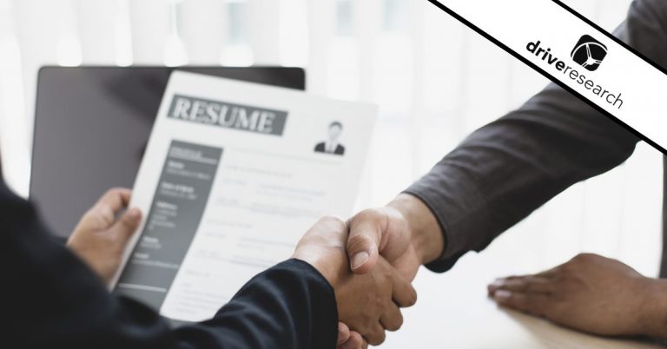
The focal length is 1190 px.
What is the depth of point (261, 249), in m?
1.197
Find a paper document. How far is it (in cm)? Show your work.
Pixel: (235, 186)
Opposite edges: (118, 293), (332, 100)
Size in the image = √((332 - 118)² + (293 - 100)²) = 288 px
True size ≈ 29.6 cm
Depth = focal length × true size / size in the image = 1190 × 29.6 / 288 = 122.3 cm
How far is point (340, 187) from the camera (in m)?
1.213
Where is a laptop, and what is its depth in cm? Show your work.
Pixel: (105, 129)
Opposite edges: (32, 171), (300, 69)
Size in the image = √((300 - 32)² + (171 - 69)²) = 287 px
True size ≈ 32.2 cm
Depth = focal length × true size / size in the image = 1190 × 32.2 / 287 = 133.5 cm
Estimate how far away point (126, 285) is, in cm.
119.7
